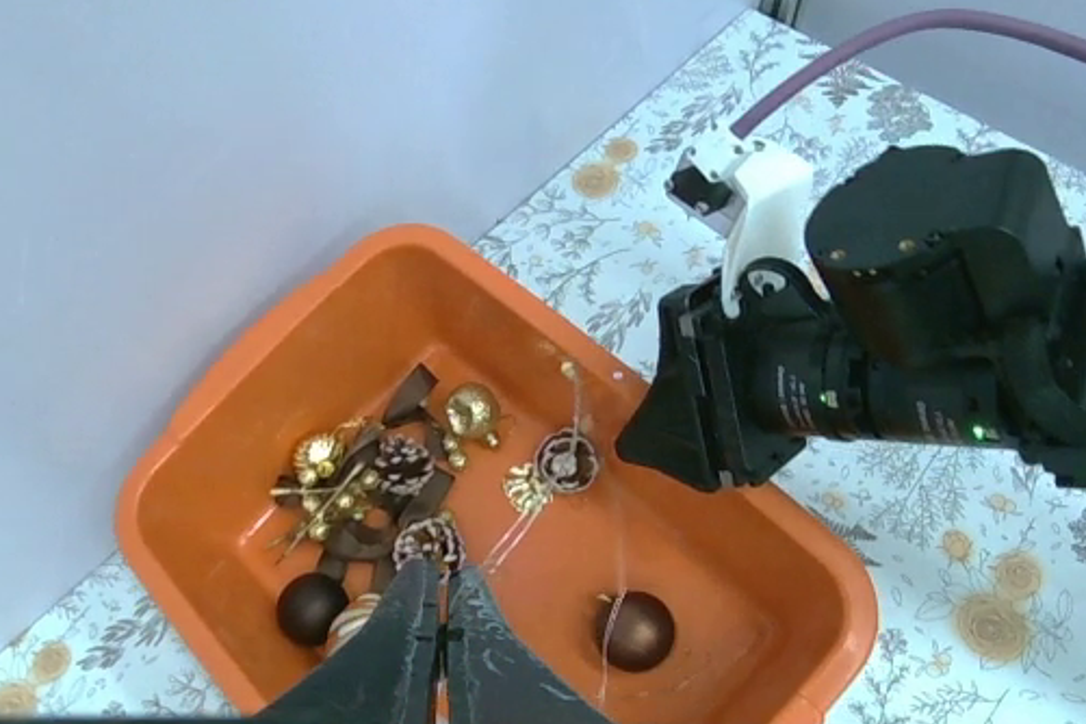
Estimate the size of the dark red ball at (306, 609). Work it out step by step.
Real size ≈ 4.4 cm
Edge pixels: (291, 637), (326, 577)
Size in the image = sqrt((326 - 291)^2 + (637 - 577)^2) = 69 px
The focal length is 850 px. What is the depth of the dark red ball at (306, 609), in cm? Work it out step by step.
Distance from the camera = focal length * real size / size in the image = 850 * 4.4 / 69 = 54.2 cm
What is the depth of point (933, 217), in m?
0.268
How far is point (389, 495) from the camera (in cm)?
58.9
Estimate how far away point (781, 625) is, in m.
0.520
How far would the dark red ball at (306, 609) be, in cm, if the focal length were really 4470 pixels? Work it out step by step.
Distance from the camera = focal length * real size / size in the image = 4470 * 4.4 / 69 = 285.0 cm
